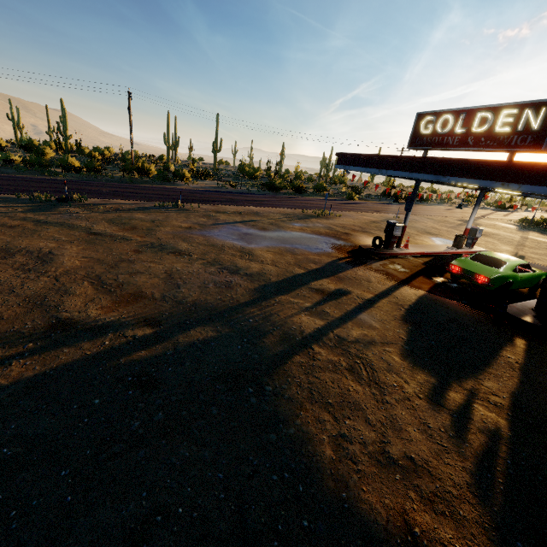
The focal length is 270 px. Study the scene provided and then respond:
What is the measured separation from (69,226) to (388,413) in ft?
47.3

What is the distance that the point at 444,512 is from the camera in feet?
11.6

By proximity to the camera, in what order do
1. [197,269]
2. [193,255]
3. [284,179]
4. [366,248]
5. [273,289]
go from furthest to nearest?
[284,179], [366,248], [193,255], [197,269], [273,289]

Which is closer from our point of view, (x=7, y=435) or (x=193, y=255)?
(x=7, y=435)

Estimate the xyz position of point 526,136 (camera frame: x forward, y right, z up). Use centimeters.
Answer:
(929, 861, 466)

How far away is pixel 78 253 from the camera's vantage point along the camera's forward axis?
32.3 ft

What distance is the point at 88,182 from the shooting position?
77.3ft

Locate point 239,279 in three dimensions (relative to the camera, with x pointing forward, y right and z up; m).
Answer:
(9.43, -1.16, -0.19)

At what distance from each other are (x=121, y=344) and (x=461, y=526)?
6.26m

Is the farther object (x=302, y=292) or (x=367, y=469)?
(x=302, y=292)

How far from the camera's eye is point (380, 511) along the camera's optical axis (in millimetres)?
3479

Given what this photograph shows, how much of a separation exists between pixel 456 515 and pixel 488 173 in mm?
9199

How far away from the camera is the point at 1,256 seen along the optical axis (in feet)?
29.0

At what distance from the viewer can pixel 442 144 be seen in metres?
11.8

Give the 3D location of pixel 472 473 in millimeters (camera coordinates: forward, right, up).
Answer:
(4055, 2946, -2959)

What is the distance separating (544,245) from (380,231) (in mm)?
16504

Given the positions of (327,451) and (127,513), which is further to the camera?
(327,451)

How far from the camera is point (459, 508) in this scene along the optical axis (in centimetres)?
359

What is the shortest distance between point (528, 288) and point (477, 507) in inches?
527

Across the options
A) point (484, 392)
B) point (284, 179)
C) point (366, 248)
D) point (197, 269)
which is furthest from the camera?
point (284, 179)

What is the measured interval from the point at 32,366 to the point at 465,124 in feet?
50.9

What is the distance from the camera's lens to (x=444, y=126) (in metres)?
11.7

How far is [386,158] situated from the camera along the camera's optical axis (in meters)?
11.9
